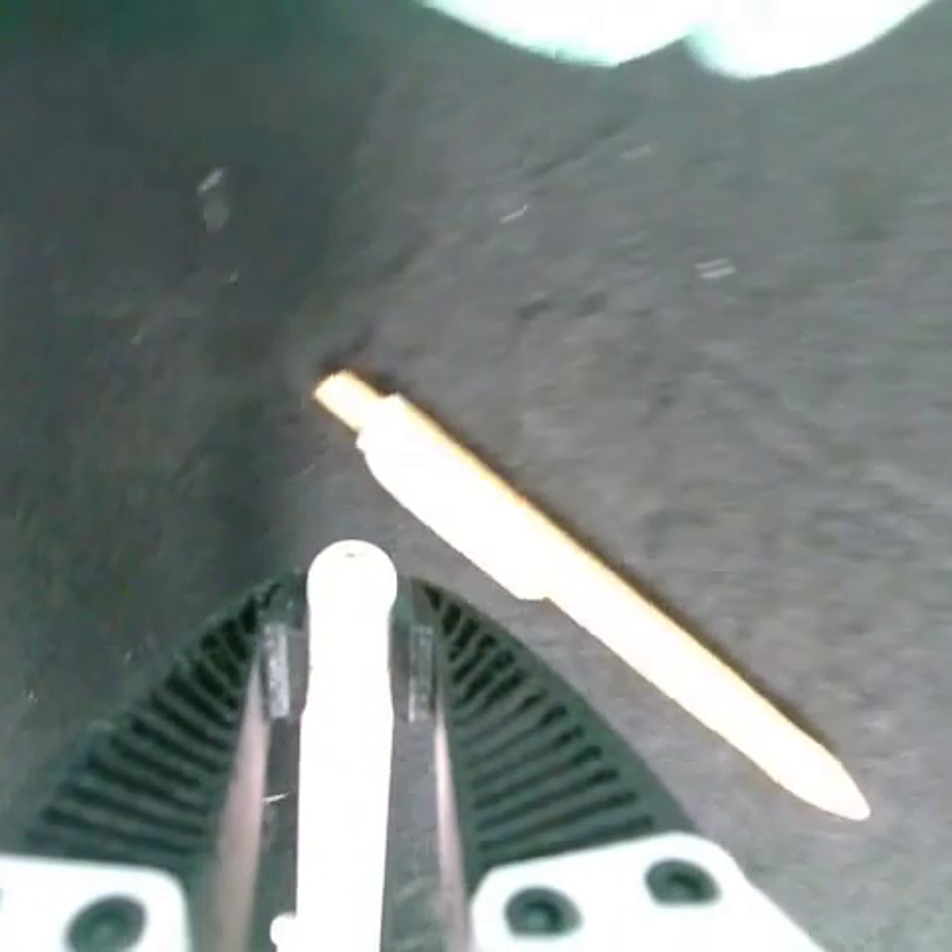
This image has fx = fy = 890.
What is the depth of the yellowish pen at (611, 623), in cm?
19.5
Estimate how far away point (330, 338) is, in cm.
17.9
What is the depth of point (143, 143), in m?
0.172
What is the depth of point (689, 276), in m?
0.174
